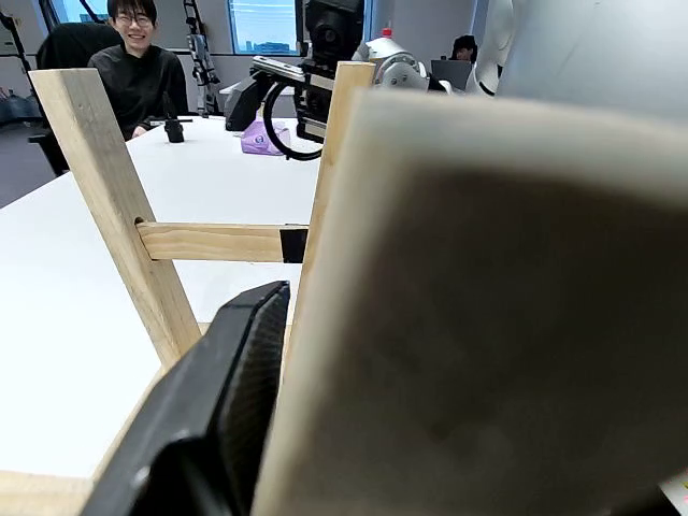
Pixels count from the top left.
From the look of it, pixel column 83, row 391 is 0.27 m from the camera.
The estimated depth of the crossbar at column 215, row 242 from the camera is 0.18 m.
From the camera, pixel column 19, row 270 is more distant than pixel column 94, row 123 by 0.26 m.
From the camera's viewpoint, the farther of pixel column 521, row 118 and pixel column 48, row 386 is pixel column 48, row 386.
